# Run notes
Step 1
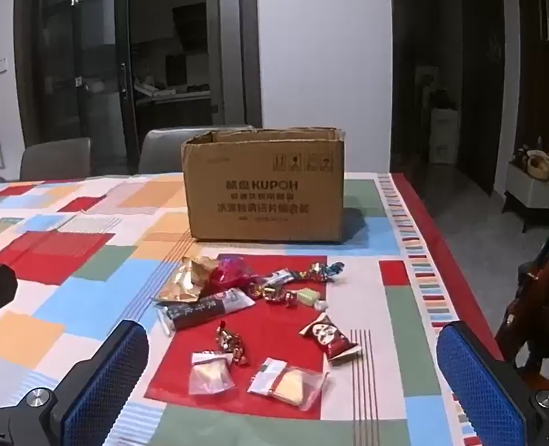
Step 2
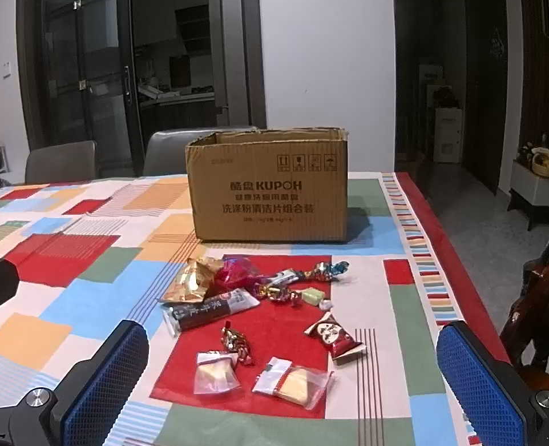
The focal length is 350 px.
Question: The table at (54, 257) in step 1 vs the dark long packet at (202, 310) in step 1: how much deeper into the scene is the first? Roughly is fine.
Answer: About 15 cm.

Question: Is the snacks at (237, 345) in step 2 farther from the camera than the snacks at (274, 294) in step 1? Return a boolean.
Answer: False

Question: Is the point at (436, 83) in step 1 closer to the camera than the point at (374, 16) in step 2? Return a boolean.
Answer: False

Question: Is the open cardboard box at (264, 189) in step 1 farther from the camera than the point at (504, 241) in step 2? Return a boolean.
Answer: False

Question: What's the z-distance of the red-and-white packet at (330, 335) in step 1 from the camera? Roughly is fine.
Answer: About 32 cm.

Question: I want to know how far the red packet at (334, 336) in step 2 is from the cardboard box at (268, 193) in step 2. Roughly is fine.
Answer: About 24 cm.

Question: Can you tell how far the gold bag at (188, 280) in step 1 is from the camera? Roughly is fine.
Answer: About 40 cm.

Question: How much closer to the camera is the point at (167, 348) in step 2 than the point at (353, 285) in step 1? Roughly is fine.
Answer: 8 cm.

